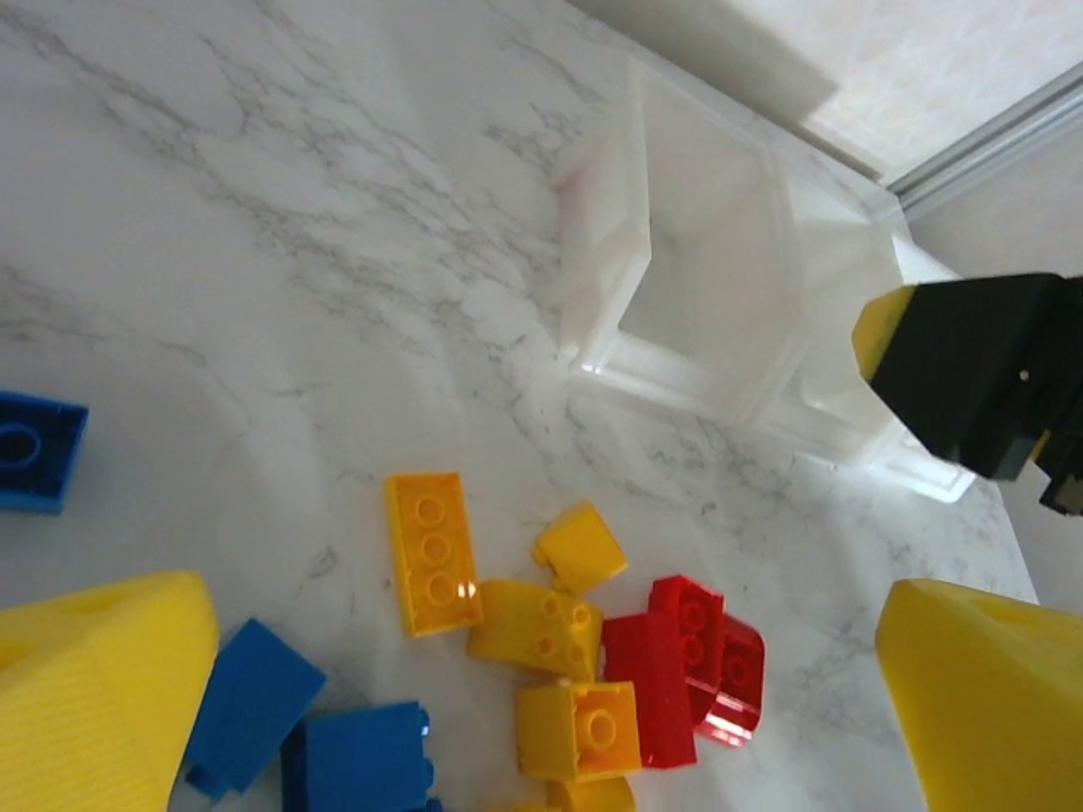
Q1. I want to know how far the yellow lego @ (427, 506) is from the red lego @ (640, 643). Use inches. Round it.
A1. about 4 inches

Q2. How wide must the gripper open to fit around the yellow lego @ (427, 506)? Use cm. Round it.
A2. about 3 centimetres

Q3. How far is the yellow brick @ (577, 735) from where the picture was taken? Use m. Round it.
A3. about 0.25 metres

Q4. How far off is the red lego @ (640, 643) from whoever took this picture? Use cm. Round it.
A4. about 29 centimetres

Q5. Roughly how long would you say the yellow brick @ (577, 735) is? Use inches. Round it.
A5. about 2 inches

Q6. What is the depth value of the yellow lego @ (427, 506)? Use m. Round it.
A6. about 0.28 metres

